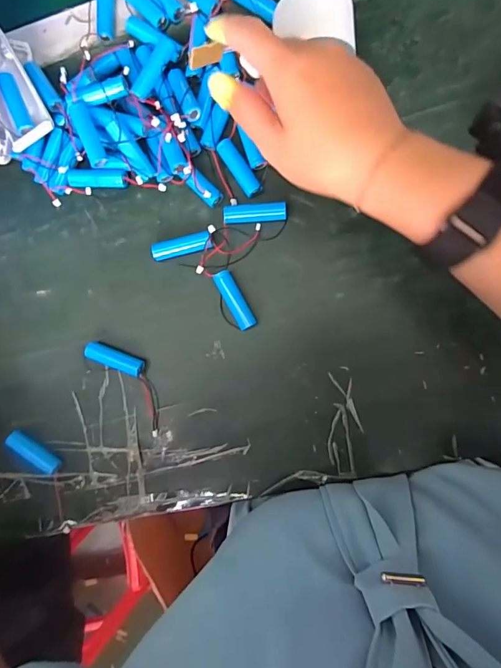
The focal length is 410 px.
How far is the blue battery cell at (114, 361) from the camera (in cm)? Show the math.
Endpoints: (84, 347), (145, 371)
Real size ≈ 5.5 cm
Size in the image = √((145 - 84)² + (371 - 347)²) = 66 px
Distance from the camera = focal length × real size / size in the image = 410 × 5.5 / 66 = 34.2 cm
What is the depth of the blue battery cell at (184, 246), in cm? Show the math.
Endpoints: (151, 253), (210, 239)
Real size ≈ 5.1 cm
Size in the image = √((210 - 151)² + (253 - 239)²) = 61 px
Distance from the camera = focal length × real size / size in the image = 410 × 5.1 / 61 = 34.3 cm
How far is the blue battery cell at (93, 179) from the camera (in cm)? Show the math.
Endpoints: (66, 178), (125, 178)
Real size ≈ 5.1 cm
Size in the image = 125 - 66 = 59 px
Distance from the camera = focal length × real size / size in the image = 410 × 5.1 / 59 = 35.4 cm
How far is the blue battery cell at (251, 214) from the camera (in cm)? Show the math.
Endpoints: (223, 215), (287, 211)
Real size ≈ 5.2 cm
Size in the image = √((287 - 223)² + (215 - 211)²) = 64 px
Distance from the camera = focal length × real size / size in the image = 410 × 5.2 / 64 = 33.3 cm
